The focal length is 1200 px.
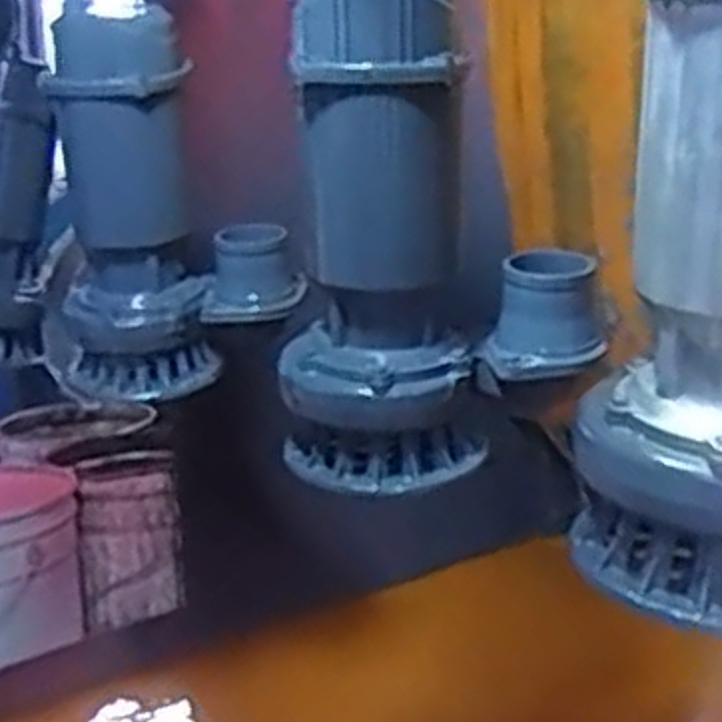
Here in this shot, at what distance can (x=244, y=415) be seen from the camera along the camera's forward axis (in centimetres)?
186.9

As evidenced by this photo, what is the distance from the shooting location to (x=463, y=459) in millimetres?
934

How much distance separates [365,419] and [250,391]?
982 mm

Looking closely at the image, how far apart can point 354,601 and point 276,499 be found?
0.19 m

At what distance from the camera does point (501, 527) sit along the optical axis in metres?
1.93

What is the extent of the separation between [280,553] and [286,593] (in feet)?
0.20

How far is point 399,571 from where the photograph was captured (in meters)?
1.88

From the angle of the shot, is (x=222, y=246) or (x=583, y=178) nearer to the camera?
(x=222, y=246)

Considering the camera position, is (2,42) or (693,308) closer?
(693,308)

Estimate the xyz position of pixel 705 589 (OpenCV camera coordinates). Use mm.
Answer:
(172, 114, 596)

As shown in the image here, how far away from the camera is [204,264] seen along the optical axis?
1279mm

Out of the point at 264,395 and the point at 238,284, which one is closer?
the point at 238,284

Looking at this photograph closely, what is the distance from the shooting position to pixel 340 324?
927 mm

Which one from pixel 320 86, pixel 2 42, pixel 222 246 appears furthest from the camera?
pixel 2 42

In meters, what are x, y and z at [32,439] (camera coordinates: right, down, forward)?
(-0.584, 0.138, 2.209)

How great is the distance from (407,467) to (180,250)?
0.45 meters

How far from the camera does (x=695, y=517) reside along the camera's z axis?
594 mm

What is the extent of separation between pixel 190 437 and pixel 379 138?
1060 mm

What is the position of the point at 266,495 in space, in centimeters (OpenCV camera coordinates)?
(-14.3, 20.3, 185.6)

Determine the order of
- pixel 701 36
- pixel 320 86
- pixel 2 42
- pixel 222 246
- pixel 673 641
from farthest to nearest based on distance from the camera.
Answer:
pixel 673 641, pixel 2 42, pixel 222 246, pixel 320 86, pixel 701 36

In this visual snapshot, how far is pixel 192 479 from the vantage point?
183.7cm

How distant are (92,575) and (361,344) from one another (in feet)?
3.78

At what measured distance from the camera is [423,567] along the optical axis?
1.89 meters
